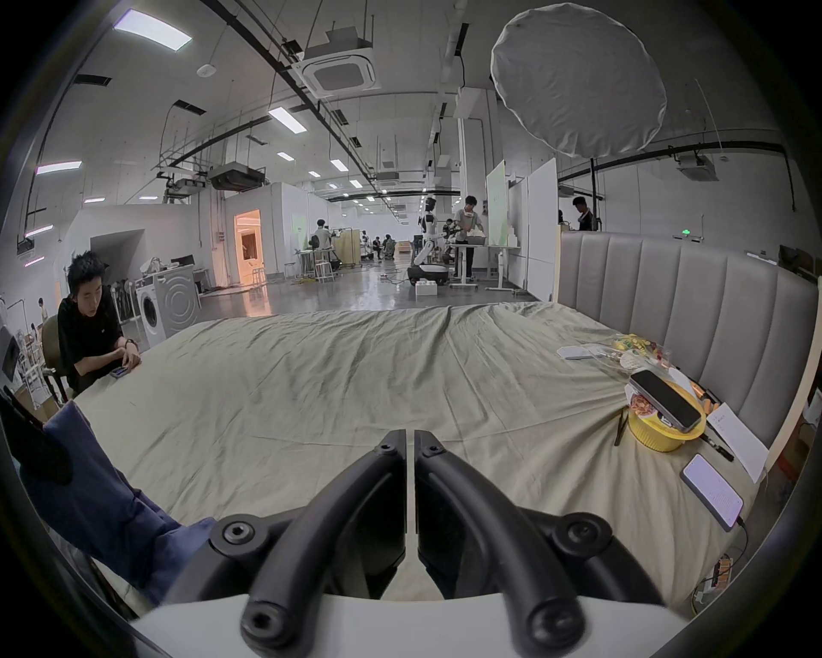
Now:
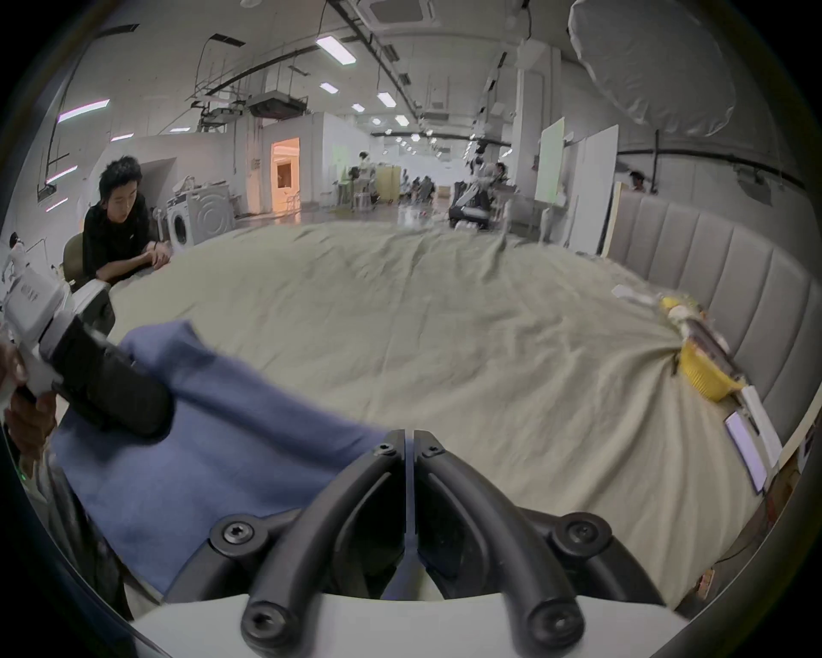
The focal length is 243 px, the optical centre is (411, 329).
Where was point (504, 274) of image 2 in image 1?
[437, 370]
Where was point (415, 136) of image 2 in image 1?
[370, 197]
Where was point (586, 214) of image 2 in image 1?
[538, 250]
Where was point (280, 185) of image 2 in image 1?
[246, 256]
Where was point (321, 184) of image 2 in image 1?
[284, 254]
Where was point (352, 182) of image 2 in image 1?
[313, 251]
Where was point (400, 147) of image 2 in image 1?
[357, 209]
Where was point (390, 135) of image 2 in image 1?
[347, 198]
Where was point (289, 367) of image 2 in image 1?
[246, 503]
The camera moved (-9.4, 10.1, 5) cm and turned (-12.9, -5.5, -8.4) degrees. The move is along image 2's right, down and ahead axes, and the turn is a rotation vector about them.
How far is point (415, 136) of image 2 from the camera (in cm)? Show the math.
In image 1: (370, 197)
Lens distortion: too large to triangulate
Depth ≈ 551.3 cm
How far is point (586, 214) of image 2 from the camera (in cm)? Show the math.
In image 1: (538, 250)
Lens distortion: too large to triangulate
Depth ≈ 228.0 cm
